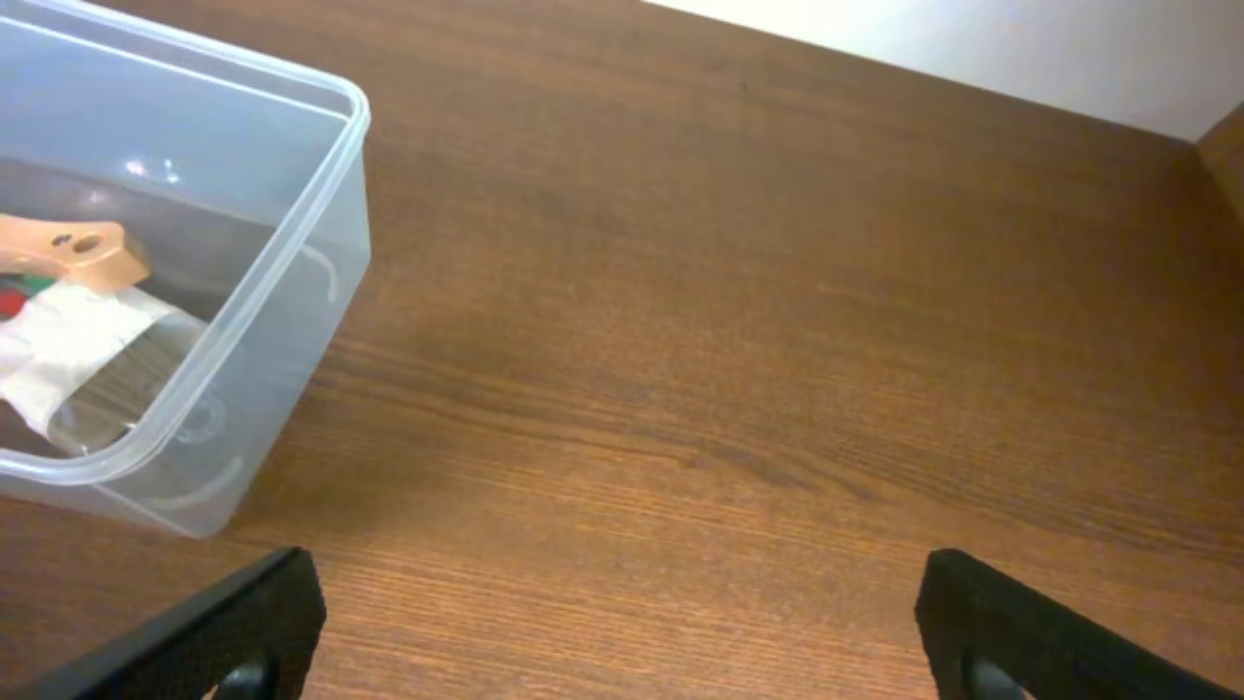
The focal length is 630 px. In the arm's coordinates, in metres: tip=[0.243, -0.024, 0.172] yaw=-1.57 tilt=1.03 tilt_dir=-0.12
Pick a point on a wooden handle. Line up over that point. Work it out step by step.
Wooden handle: at (84, 253)
Where the gripper would land: (522, 695)
Gap right in the image ~ -0.188 m
Gap up in the image ~ 0.141 m
Image right, in the arm's axes = (cos(yaw), sin(yaw)) = (cos(-1.57), sin(-1.57)) = (0.001, -1.000)
Image up, in the arm's axes = (-sin(yaw), cos(yaw)) = (1.000, 0.001)
Move = gap right * image right + gap up * image up = -0.188 * (0.001, -1.000) + 0.141 * (1.000, 0.001) = (0.141, 0.188) m
New position = tip + move = (0.243, -0.024) + (0.141, 0.188) = (0.384, 0.164) m
Distance to move = sqrt(0.141**2 + 0.188**2) = 0.235 m
Lined up to begin with (within 0.02 m)? 0.235 >= 0.02, so no
